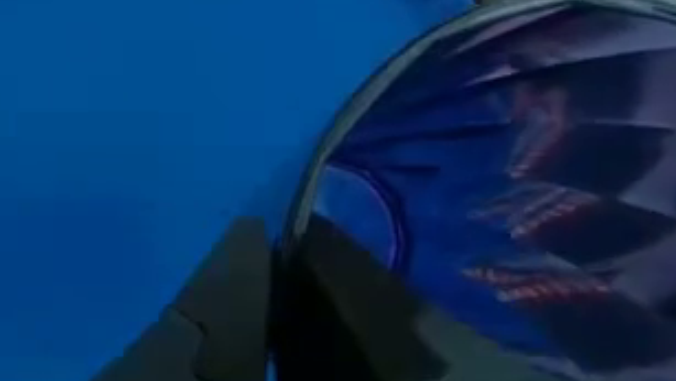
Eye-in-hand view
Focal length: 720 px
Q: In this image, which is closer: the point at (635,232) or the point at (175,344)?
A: the point at (175,344)
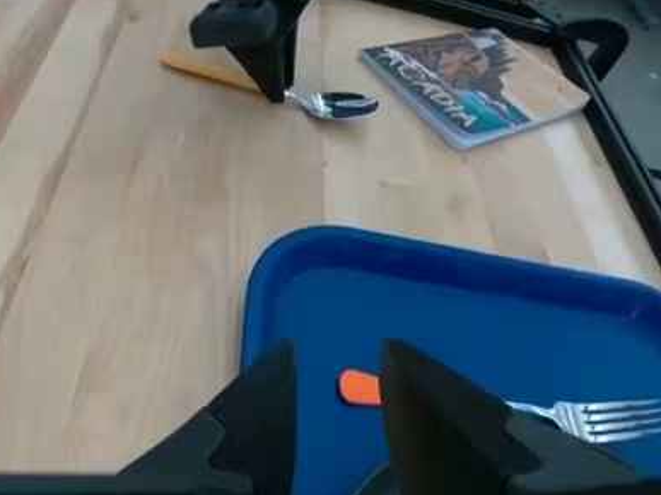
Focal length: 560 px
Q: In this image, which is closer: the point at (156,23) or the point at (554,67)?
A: the point at (156,23)
